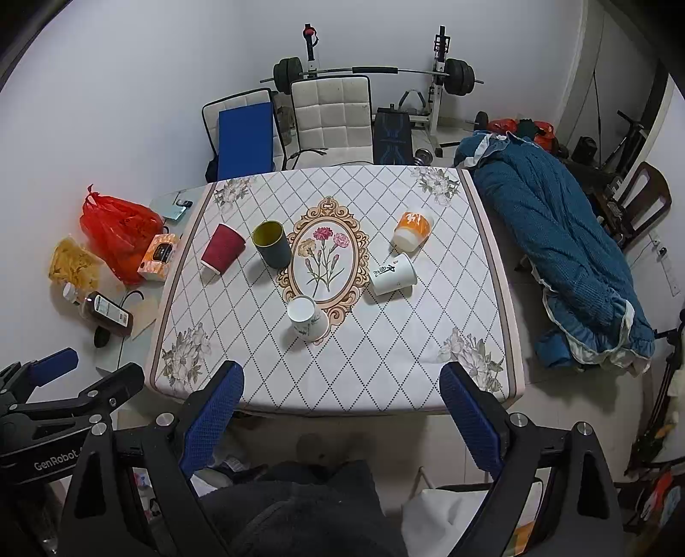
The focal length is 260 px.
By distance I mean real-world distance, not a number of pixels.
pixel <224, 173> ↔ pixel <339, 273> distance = 97.8 cm
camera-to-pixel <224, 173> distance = 115.8 cm
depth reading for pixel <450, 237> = 62.4 cm
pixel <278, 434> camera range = 108.1 cm
